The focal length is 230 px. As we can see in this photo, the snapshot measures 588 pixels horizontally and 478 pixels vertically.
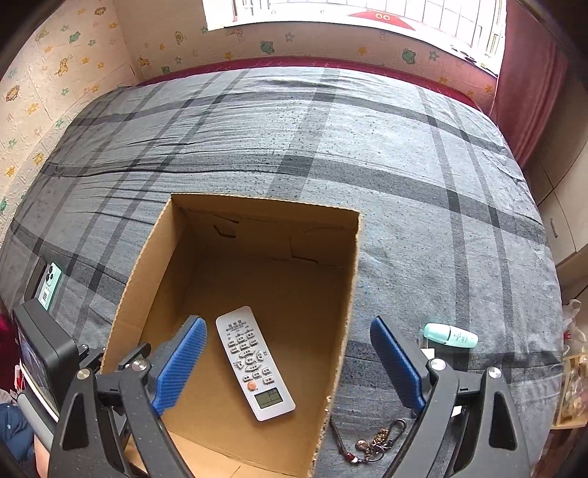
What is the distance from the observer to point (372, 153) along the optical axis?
0.40m

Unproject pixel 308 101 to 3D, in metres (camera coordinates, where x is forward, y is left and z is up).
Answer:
(0.500, -0.049, 0.407)

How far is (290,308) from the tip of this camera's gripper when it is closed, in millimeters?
154

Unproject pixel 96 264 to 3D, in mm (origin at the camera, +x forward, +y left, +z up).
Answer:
(326, 381, -17)

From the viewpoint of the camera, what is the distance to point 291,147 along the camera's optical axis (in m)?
0.42

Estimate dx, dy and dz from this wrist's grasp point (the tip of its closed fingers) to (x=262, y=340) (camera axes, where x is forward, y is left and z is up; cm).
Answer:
(11.4, 3.2, -5.9)

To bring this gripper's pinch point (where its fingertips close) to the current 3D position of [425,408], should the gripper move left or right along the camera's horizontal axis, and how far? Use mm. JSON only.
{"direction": "right", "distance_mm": 44}

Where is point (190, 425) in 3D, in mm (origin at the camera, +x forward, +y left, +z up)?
(212, 129, -222)

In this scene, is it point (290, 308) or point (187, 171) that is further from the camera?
point (187, 171)

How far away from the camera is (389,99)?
0.50 m

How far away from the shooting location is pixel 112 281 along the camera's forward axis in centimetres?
31.1

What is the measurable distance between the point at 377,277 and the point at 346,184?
0.17 meters

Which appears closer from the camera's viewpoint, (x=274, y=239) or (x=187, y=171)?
(x=274, y=239)

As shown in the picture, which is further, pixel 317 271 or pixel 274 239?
pixel 317 271

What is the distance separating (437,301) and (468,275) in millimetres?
81

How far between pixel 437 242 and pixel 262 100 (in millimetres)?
556

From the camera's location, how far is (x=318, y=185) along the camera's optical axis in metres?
0.37

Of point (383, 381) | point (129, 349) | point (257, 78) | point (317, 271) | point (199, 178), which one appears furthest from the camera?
point (257, 78)

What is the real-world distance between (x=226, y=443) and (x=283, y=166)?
0.45 meters

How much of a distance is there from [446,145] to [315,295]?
50.1 cm

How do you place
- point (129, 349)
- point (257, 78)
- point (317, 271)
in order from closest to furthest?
point (129, 349)
point (317, 271)
point (257, 78)

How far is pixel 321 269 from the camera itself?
300 millimetres

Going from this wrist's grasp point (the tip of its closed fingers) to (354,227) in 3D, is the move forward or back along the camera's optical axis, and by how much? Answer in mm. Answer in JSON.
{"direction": "forward", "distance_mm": 87}

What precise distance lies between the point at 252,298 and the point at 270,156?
275 millimetres

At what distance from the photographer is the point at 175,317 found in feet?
0.91

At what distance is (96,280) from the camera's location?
31.1 cm

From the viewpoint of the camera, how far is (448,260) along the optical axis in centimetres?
29.4
